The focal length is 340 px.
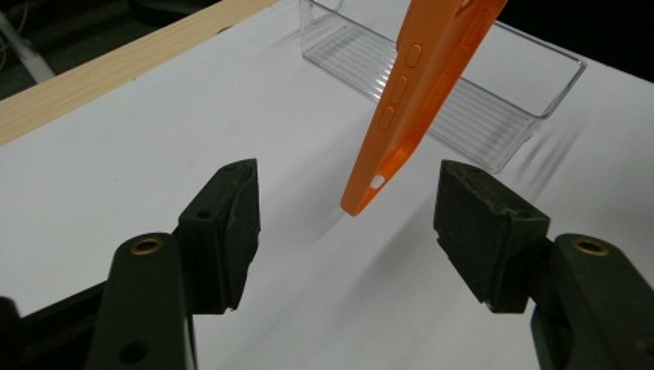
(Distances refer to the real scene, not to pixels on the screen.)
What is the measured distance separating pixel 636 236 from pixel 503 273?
296 millimetres

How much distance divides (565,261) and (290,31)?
0.421 metres

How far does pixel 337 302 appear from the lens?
0.789 feet

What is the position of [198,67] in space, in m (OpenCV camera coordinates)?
(-0.146, -0.134, 0.378)

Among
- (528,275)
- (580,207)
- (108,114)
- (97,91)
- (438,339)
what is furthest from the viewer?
(97,91)

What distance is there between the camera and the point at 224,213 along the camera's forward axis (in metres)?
0.077

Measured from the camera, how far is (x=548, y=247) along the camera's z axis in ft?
0.243

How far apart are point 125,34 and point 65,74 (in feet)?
4.500

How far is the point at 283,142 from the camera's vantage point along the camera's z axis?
12.65 inches

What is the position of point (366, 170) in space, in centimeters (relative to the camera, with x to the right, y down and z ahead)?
(1.9, -0.7, 16.2)

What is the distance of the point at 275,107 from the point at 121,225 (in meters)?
0.178

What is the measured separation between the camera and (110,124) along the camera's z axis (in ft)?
1.075

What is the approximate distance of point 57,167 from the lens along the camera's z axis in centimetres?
29.8

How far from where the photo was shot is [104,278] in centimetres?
24.5

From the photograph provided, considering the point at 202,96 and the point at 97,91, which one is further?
the point at 97,91

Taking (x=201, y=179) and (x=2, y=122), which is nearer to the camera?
(x=201, y=179)

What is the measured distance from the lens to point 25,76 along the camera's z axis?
1.306 metres

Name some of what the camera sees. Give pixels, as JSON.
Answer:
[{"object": "clear plastic tray", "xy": [494, 93]}]
